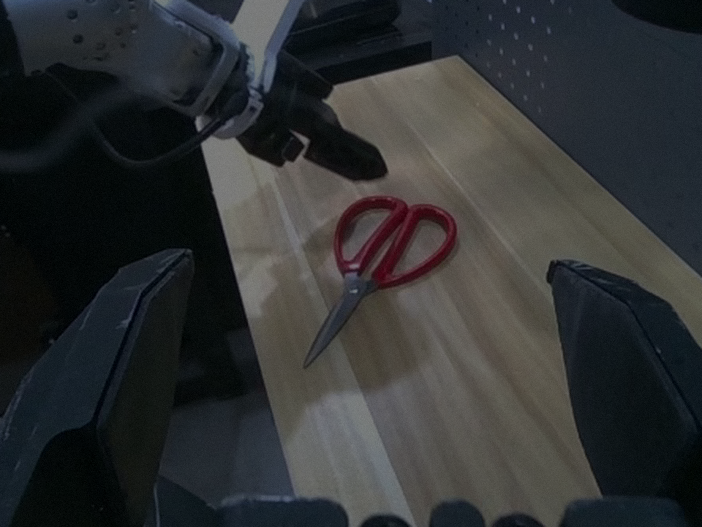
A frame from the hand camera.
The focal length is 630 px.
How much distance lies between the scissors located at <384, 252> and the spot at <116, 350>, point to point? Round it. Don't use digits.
Thirty-seven centimetres
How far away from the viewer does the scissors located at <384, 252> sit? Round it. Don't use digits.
Forty-five centimetres
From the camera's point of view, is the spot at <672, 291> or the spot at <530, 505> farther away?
The spot at <672, 291>
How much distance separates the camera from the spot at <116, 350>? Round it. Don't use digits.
Nine centimetres
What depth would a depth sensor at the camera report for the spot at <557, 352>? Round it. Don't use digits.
Thirty-eight centimetres
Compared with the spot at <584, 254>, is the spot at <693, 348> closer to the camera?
Yes
